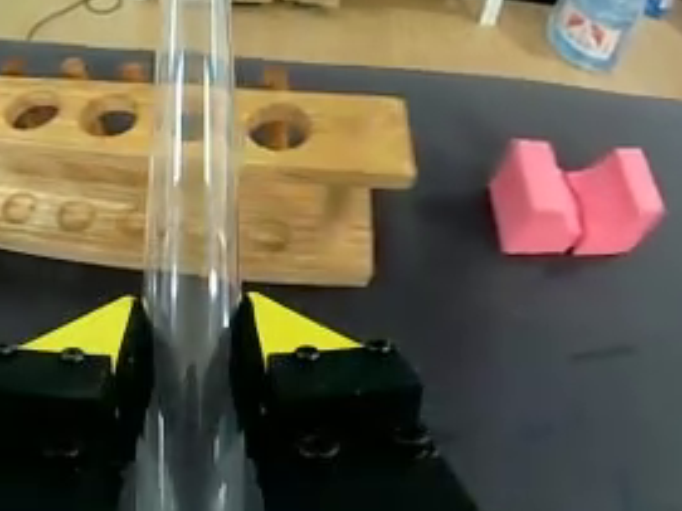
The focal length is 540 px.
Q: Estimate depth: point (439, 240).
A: 26 cm
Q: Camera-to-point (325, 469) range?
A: 7 cm
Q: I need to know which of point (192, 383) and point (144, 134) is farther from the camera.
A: point (144, 134)
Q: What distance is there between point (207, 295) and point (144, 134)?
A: 8 cm
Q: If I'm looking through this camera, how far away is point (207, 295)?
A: 11 cm
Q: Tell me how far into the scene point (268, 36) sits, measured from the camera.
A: 141 cm
